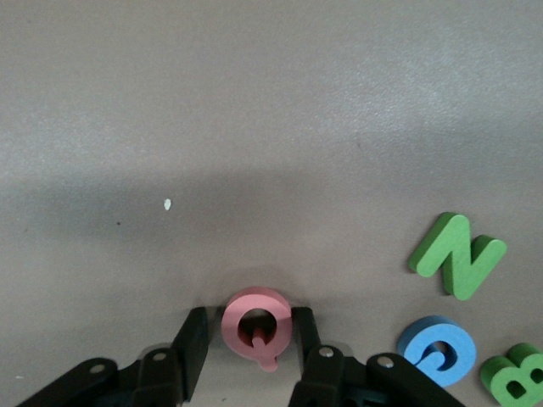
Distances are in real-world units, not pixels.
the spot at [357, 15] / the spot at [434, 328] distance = 14.2 centimetres
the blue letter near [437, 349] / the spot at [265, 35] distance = 16.1 centimetres
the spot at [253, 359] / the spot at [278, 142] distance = 10.5 centimetres
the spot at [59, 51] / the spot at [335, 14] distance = 11.8 centimetres
